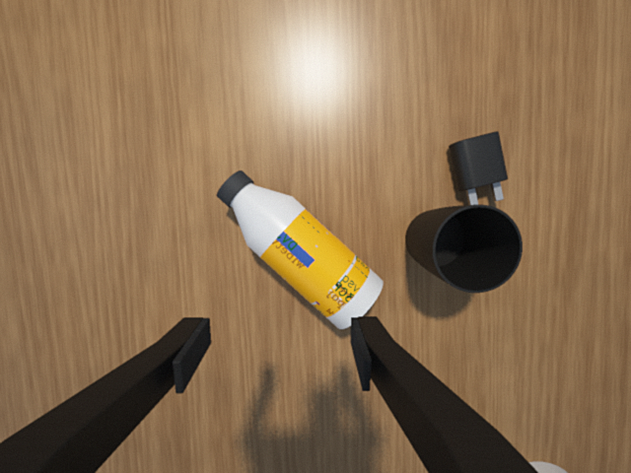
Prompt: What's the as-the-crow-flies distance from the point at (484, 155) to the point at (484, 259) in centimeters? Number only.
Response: 8.7

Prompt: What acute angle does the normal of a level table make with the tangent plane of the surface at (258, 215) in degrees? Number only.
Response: 63

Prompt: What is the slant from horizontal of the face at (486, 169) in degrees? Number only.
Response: 0

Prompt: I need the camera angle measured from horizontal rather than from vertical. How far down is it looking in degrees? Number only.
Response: 85

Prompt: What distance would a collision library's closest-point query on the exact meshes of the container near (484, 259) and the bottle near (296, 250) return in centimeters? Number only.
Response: 3.3

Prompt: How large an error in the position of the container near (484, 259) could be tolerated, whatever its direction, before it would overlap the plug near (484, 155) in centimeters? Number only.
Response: 1.2

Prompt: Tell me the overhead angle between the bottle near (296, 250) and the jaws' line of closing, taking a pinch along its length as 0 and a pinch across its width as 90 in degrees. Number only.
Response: 43

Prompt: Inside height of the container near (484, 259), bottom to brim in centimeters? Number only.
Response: 7.4

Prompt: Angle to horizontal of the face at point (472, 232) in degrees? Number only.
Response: 86

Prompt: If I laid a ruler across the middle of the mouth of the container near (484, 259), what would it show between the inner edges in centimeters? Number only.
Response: 5.6

